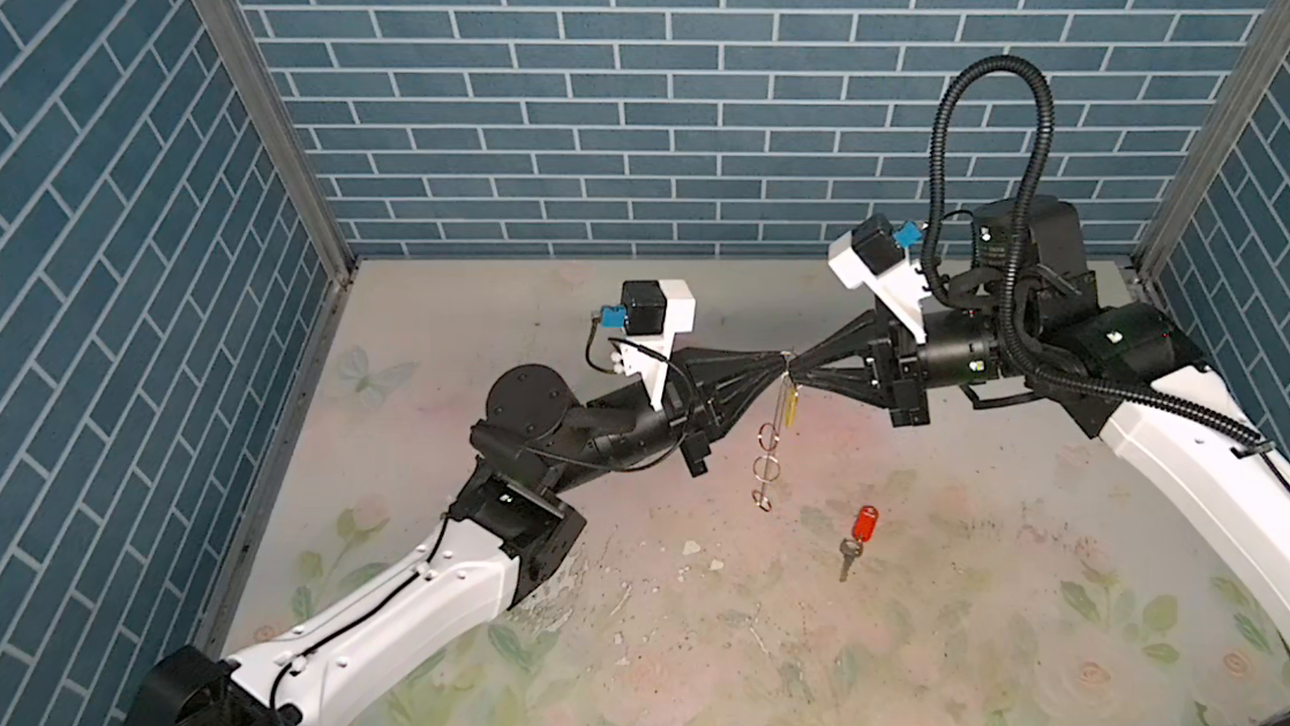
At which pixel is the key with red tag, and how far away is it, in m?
(863, 528), 0.969 m
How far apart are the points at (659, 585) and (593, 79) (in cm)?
60.4
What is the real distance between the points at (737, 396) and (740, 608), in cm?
34.6
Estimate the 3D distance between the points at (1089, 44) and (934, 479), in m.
0.55
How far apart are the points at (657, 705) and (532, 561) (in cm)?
33.8
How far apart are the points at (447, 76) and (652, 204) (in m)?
0.31
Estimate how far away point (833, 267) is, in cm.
60.0
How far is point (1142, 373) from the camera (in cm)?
51.9
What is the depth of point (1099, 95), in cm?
106.3
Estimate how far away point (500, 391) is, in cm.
57.2
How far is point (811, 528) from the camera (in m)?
0.97
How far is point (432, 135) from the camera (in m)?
1.11
